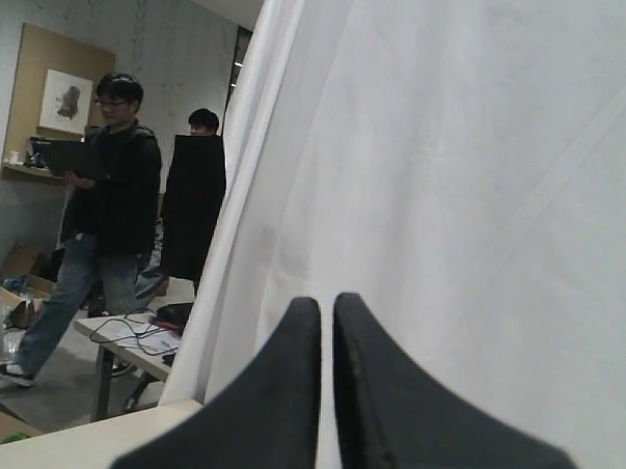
The photo places the spot at pixel <3, 230> at a depth of 4845 mm.
Looking through the camera, the white curtain at <473, 192> is about 684 mm away.
The range from the camera to the spot at pixel <621, 248> is 586 mm.
From the camera's viewpoint, the farther of the spot at pixel <171, 361> and the spot at pixel <230, 180> is the spot at pixel <171, 361>.
Seen from the camera, the spot at pixel <139, 326> lies at a depth of 1437 mm.
From the spot at pixel <171, 361> to the white curtain at <473, 192> it is 878 mm.
